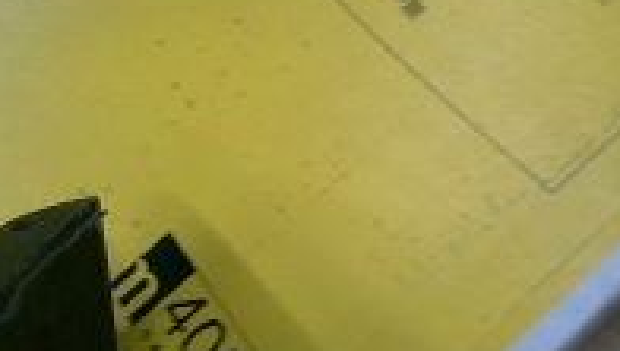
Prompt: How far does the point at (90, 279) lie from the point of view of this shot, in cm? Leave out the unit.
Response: 8.4

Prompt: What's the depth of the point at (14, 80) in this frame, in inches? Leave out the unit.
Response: 5.3

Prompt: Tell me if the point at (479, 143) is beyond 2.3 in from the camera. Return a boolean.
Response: True

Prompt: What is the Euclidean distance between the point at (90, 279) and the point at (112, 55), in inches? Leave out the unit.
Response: 2.2

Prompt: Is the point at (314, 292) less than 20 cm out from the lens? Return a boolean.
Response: True

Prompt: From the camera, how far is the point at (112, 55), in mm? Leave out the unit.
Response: 128

